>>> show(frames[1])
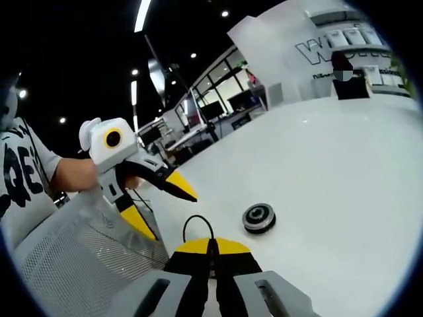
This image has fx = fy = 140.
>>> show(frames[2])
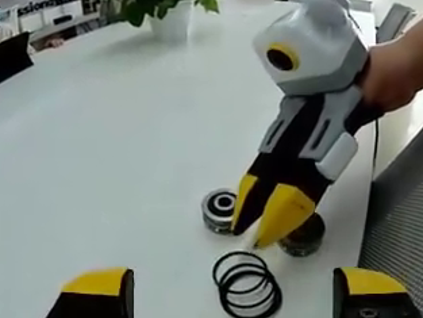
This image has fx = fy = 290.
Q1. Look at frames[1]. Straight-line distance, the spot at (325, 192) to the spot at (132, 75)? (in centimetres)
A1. 327.6

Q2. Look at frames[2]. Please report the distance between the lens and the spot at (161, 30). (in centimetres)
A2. 80.4

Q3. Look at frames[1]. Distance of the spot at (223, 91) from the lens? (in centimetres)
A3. 361.2

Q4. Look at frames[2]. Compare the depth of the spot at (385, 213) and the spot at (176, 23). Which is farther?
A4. spot at (176, 23)

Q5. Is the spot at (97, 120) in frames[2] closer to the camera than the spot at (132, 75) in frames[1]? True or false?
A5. true

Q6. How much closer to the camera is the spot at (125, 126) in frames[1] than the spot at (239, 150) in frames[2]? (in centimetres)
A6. 18.8

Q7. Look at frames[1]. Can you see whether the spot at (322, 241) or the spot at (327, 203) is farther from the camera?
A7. spot at (327, 203)

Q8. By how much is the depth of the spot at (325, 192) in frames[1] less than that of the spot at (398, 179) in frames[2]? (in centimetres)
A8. 11.6

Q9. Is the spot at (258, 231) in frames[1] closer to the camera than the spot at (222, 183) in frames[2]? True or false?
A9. true

